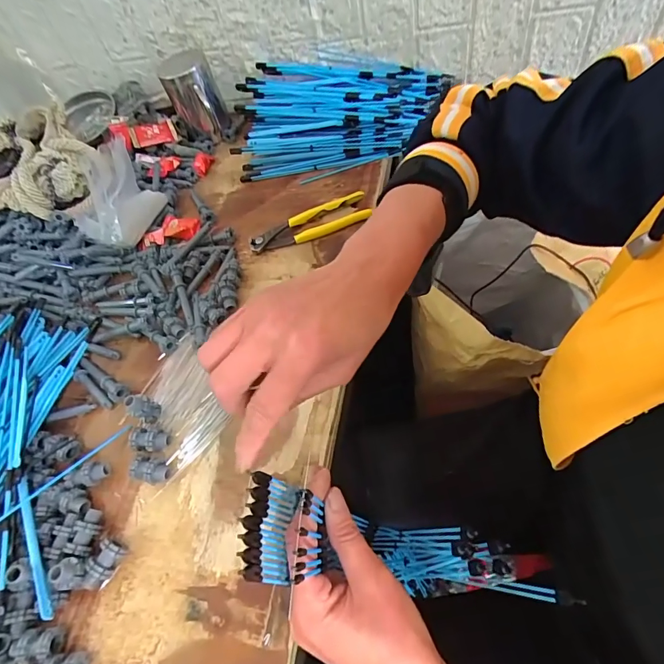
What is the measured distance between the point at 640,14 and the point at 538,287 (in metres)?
0.535

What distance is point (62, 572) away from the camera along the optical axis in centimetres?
34.1

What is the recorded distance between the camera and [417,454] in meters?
0.457

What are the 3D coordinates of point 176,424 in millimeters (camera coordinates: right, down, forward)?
(-166, 99, 434)

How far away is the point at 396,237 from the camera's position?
286 mm

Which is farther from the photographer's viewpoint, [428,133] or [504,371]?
[504,371]

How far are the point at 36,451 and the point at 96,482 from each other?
0.281 ft

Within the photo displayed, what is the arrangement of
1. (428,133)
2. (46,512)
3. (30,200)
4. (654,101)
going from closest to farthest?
(654,101), (428,133), (46,512), (30,200)

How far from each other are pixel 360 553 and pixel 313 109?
58.4cm

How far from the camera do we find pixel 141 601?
347mm

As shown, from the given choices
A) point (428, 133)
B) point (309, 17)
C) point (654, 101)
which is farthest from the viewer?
point (309, 17)

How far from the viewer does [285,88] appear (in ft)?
2.064

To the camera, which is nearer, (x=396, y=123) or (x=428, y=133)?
(x=428, y=133)

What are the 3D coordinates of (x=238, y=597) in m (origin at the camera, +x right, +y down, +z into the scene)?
(-0.076, 0.218, 0.334)

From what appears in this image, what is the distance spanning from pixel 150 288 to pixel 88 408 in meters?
0.161

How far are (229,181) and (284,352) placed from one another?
1.719 feet

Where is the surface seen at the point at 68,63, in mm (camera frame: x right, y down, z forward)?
(-483, -491, 746)

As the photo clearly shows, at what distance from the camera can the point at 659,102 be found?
0.727 feet

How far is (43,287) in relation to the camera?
22.11 inches

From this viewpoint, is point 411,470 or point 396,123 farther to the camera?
point 396,123

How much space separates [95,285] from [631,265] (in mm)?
591

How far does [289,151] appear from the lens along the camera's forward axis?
0.611 metres

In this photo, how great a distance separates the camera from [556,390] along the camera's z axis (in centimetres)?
28.9
